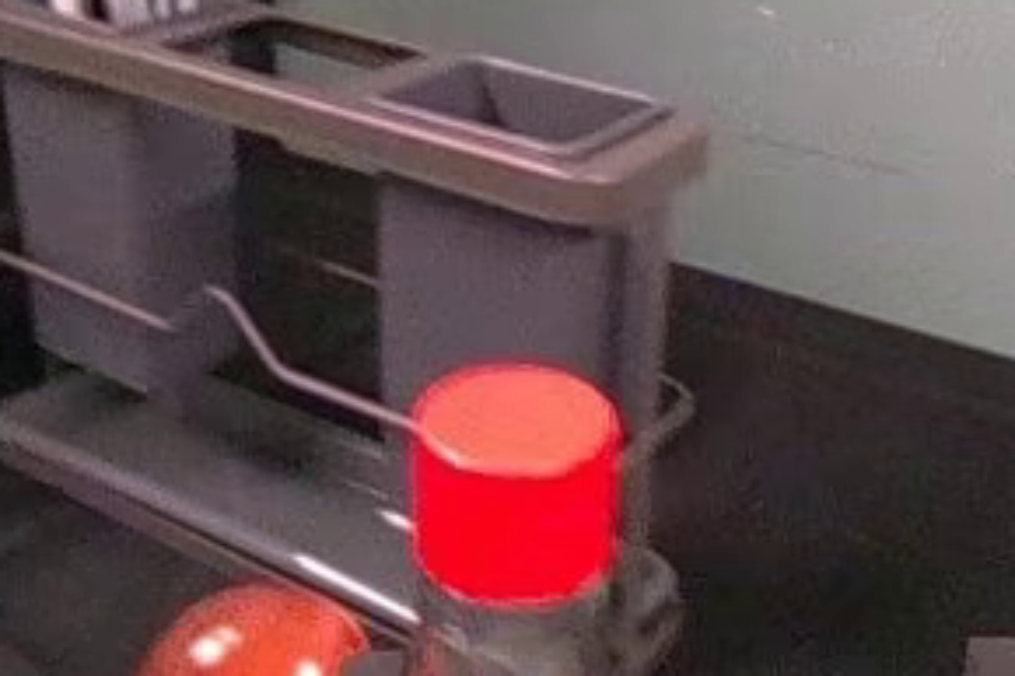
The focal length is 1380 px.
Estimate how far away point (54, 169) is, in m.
0.421
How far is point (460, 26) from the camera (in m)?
1.031
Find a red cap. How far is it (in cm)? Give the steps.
Location: (512, 457)
Edges: (516, 366), (516, 600)
Size in the image = 600 - 366 = 234 px
True size ≈ 3.4 cm
Depth = focal length * true size / size in the image = 1380 * 3.4 / 234 = 20.1 cm
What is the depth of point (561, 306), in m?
0.333
